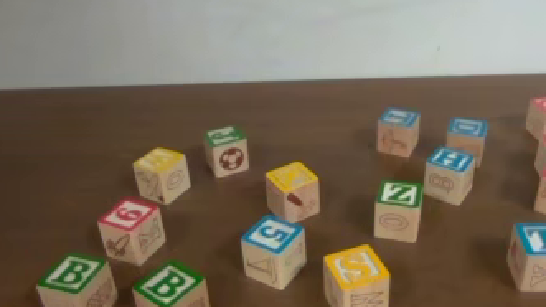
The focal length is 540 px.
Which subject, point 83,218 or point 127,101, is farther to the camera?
point 127,101

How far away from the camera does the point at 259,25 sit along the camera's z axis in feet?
1.954

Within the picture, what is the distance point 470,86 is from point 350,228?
0.285 m

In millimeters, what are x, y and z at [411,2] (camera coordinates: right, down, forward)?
(151, -164, 570)

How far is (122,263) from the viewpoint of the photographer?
1.215ft

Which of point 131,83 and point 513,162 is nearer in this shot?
point 513,162

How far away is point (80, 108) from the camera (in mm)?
599

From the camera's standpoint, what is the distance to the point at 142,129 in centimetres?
54.5

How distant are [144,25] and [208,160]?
0.211 meters

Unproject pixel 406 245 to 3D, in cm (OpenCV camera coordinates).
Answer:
(9.3, 6.3, 36.5)

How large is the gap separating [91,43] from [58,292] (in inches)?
14.97

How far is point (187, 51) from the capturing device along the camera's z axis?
61.8 centimetres

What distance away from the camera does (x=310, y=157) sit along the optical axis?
1.555ft

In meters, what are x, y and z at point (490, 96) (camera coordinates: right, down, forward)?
(0.233, -0.061, 0.555)

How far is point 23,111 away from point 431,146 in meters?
0.432

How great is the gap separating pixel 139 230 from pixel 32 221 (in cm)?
11.5

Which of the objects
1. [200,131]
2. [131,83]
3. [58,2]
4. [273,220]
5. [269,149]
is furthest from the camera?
[131,83]

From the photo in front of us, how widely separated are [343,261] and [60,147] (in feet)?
1.078

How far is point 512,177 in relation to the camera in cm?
42.5

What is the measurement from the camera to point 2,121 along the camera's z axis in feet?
1.913

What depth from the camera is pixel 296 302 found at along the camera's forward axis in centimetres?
32.7

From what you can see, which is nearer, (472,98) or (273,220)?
(273,220)

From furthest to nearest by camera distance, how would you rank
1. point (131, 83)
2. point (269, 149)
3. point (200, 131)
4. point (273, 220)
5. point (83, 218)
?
point (131, 83), point (200, 131), point (269, 149), point (83, 218), point (273, 220)
